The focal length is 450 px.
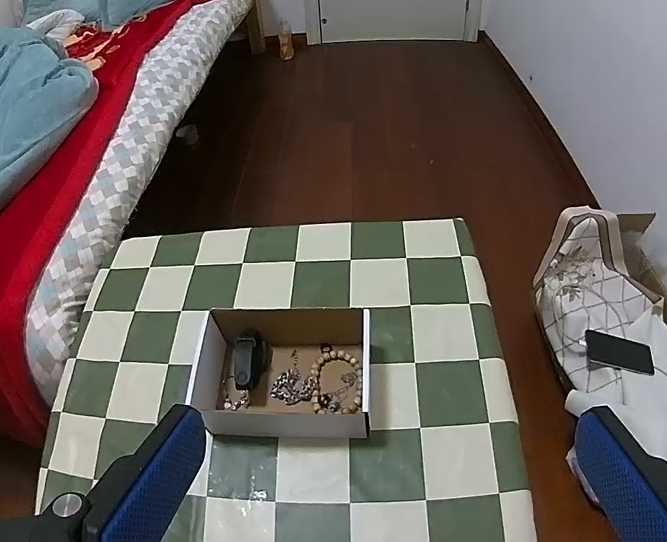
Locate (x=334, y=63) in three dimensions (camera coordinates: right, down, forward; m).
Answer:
(-0.015, -1.033, 2.063)

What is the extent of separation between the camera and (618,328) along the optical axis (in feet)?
2.533

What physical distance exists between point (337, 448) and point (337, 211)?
3.172 ft

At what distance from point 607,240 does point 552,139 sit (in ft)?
2.613

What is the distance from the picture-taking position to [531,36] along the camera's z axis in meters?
1.530

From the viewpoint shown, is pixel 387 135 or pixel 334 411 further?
pixel 387 135

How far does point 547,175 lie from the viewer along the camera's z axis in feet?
4.628

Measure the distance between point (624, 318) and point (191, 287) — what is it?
83.1 centimetres

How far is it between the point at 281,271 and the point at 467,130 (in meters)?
1.267

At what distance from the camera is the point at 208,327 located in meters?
0.483

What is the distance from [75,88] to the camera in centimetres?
87.9

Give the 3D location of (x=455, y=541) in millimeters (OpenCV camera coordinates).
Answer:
(113, 266, 368)

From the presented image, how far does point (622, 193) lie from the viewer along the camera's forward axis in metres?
1.028

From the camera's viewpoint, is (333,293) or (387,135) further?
(387,135)

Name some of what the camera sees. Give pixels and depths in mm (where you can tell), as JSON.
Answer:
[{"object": "black watch", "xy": [245, 357], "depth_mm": 473}, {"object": "bed", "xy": [1, 196]}, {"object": "wooden bead bracelet", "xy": [336, 378]}, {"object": "silver chain", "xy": [292, 387]}, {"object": "shallow cardboard box", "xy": [284, 424], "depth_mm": 427}, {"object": "phone", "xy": [619, 350], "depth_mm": 725}]

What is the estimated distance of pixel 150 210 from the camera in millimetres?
1431

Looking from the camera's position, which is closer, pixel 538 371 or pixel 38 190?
pixel 38 190

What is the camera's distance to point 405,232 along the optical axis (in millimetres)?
640
